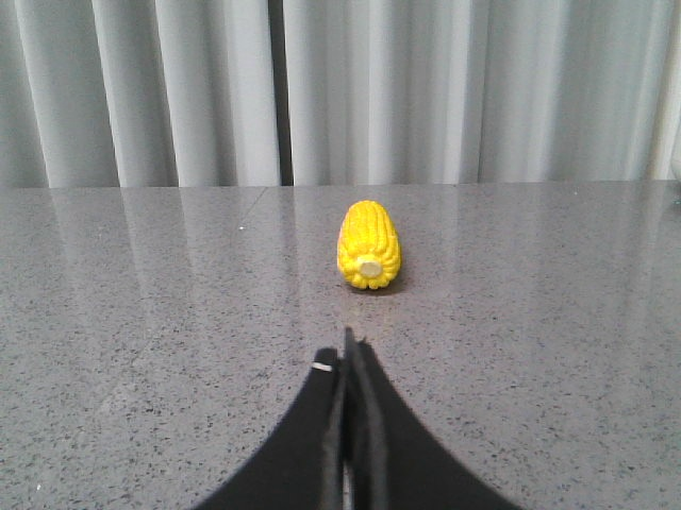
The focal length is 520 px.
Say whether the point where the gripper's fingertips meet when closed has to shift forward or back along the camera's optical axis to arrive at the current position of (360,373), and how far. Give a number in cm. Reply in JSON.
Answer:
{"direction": "back", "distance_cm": 1.9}

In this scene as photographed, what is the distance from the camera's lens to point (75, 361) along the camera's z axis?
1.084ft

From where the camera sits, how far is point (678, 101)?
698 millimetres

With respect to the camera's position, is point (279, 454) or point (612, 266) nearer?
point (279, 454)

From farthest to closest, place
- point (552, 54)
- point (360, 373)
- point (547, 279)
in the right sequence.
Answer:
point (552, 54)
point (547, 279)
point (360, 373)

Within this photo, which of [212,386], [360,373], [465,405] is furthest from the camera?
[212,386]

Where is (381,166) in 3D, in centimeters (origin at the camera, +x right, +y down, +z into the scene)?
(6.3, -10.9, 74.4)

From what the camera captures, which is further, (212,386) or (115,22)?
(115,22)

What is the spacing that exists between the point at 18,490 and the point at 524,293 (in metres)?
0.343

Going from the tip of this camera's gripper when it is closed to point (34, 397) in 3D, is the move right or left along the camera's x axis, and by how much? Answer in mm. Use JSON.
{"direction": "left", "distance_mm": 173}

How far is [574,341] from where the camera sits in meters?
0.340

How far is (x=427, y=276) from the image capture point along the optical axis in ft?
1.451

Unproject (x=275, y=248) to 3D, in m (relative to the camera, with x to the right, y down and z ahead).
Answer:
(-0.062, 0.005, 0.520)

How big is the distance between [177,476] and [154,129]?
0.644m

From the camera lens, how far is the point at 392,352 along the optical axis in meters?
0.331

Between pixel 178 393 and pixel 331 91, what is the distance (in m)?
0.539

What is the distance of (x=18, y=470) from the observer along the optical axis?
0.802ft

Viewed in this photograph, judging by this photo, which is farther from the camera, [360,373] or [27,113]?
[27,113]

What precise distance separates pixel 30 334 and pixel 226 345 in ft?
0.461

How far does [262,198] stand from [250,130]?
118mm

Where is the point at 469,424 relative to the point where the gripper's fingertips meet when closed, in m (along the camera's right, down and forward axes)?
(0.064, 0.060, 0.150)

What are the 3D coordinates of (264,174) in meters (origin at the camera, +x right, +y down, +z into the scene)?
(-0.108, -0.101, 0.780)

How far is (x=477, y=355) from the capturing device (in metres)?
0.327

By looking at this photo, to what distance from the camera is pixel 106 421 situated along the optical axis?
0.276 metres

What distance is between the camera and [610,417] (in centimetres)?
26.9

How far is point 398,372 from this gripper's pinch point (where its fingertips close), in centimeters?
20.2

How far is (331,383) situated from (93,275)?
0.423m
